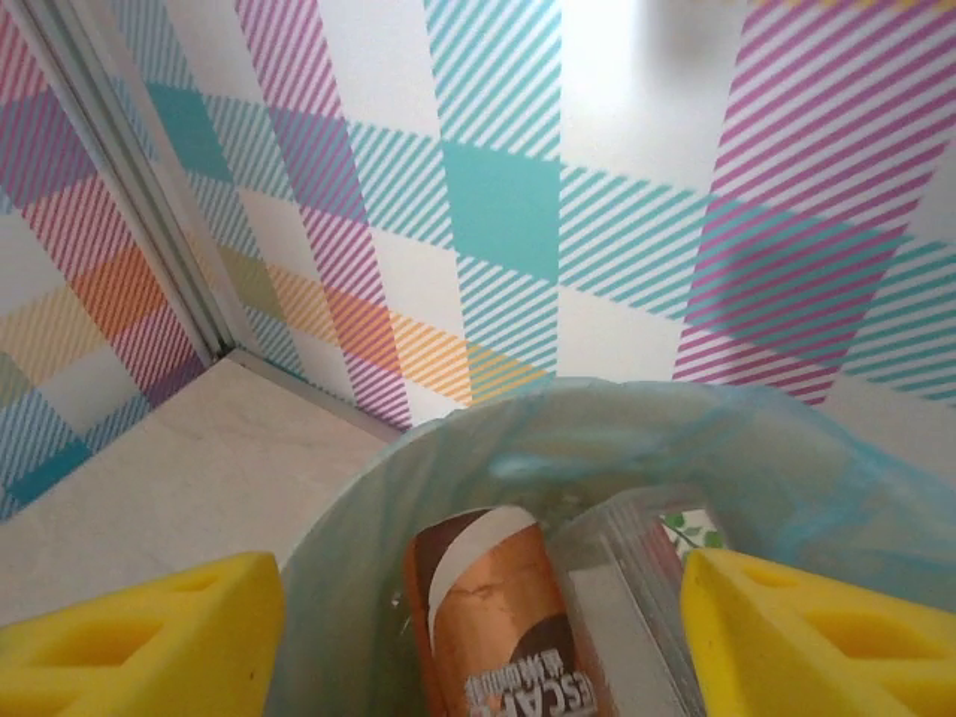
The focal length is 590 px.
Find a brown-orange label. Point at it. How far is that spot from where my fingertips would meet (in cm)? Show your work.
Where the fingertips would meet: pixel (480, 581), depth ≈ 9.3 cm
Brown-orange label: pixel (493, 613), depth ≈ 19.9 cm
Ahead = object depth - fingertip depth = 19.9 - 9.3 = 10.6 cm
Right of the fingertips ≈ 0.6 cm
Down from the fingertips ≈ 5.1 cm
Total distance = √(ahead² + right² + down²) = √(10.6² + 0.6² + 5.1²) = 11.8 cm
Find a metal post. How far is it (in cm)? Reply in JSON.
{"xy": [136, 196], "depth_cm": 64.9}
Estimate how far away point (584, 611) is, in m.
0.21
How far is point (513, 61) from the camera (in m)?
0.32
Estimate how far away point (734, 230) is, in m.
0.31
